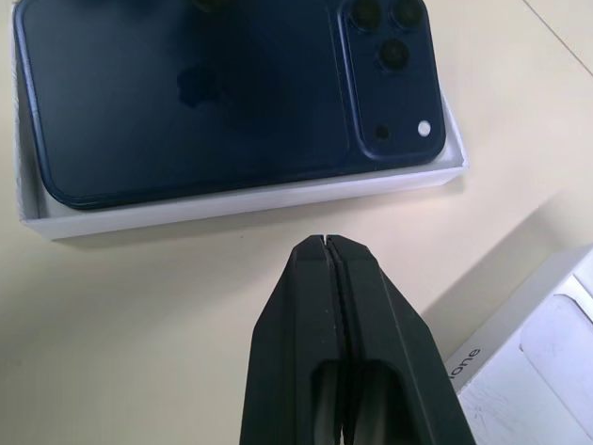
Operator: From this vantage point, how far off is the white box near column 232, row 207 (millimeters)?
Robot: It's 142 millimeters away.
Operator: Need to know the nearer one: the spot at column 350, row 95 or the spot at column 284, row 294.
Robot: It looks like the spot at column 284, row 294 is nearer.
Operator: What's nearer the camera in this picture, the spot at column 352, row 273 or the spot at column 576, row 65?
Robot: I'd say the spot at column 352, row 273.
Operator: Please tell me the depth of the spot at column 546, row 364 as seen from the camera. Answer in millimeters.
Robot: Roughly 146 millimeters.
